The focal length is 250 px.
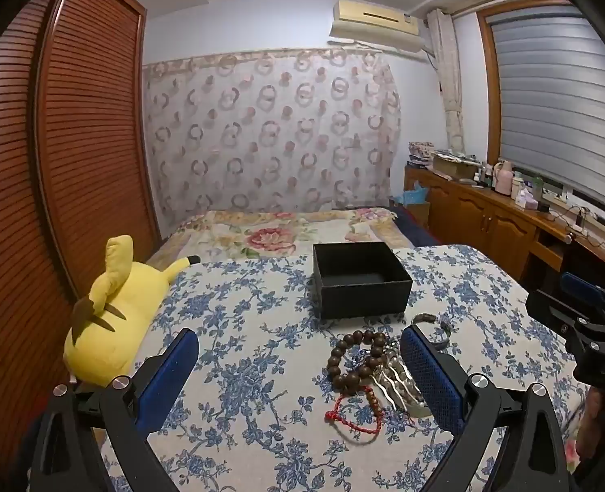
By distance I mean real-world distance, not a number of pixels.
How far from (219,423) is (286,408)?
7.2cm

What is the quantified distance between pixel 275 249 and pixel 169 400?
3.597 feet

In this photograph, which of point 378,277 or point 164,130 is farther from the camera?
point 164,130

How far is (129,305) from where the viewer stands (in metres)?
0.51

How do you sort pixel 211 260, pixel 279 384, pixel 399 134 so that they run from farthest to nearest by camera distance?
pixel 399 134 → pixel 211 260 → pixel 279 384

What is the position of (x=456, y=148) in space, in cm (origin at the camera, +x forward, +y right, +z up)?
(183.5, 139.4, 90.0)

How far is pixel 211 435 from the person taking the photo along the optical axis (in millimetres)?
179

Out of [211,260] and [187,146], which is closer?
[211,260]

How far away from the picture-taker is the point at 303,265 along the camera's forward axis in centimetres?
47.3

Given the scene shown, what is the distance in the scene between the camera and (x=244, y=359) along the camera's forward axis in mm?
275

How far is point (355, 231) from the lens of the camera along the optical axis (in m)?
1.34

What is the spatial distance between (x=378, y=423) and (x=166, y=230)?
2.46 m

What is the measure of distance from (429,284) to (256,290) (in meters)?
0.30

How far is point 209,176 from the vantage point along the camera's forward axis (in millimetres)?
2053

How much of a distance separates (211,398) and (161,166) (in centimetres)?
225.5

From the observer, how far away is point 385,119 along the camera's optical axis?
79.40 inches

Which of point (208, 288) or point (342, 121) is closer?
point (208, 288)

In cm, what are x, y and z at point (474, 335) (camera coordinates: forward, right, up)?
(28.1, 24.9, -12.5)

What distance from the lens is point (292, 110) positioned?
193.2cm

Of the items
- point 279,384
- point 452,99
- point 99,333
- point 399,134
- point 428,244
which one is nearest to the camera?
point 279,384

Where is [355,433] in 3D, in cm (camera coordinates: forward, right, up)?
(18.4, 5.2, -17.7)

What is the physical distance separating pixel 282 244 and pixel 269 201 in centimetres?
111.3

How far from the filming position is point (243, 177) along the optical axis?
6.909ft
